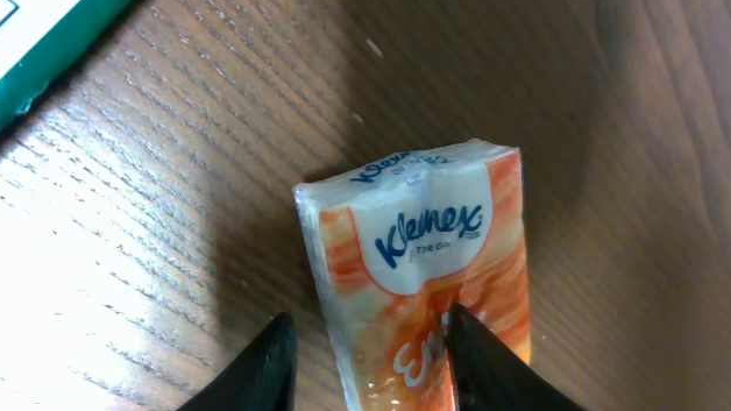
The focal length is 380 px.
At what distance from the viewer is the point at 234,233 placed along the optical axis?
9.4 cm

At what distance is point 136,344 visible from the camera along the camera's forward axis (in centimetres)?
9.2

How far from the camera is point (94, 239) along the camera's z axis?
0.275ft

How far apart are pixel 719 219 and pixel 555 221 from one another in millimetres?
90

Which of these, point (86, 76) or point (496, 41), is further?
point (496, 41)

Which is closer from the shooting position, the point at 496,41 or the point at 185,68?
the point at 185,68

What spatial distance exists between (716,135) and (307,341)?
0.560 feet

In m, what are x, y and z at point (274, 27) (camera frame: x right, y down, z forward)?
(-0.021, -0.041, 0.086)

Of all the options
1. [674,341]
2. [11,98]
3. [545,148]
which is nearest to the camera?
[11,98]

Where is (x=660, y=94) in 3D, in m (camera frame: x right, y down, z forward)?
(0.104, -0.039, 0.132)

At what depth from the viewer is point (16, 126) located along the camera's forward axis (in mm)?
75

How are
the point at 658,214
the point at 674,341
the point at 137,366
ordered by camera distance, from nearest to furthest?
the point at 137,366, the point at 658,214, the point at 674,341

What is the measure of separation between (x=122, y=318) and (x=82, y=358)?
0.042 ft

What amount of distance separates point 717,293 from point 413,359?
169 millimetres

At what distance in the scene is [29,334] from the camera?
8.4cm

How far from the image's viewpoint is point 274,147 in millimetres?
92

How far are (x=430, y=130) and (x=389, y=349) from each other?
0.191 ft

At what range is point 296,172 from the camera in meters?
0.10

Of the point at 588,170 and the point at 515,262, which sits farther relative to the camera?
the point at 588,170

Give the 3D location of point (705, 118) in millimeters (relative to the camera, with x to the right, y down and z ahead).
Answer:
(129, -33, 142)

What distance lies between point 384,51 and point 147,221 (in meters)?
0.07

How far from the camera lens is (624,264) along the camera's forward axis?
145 millimetres

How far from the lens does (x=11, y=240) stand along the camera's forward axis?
3.10 inches
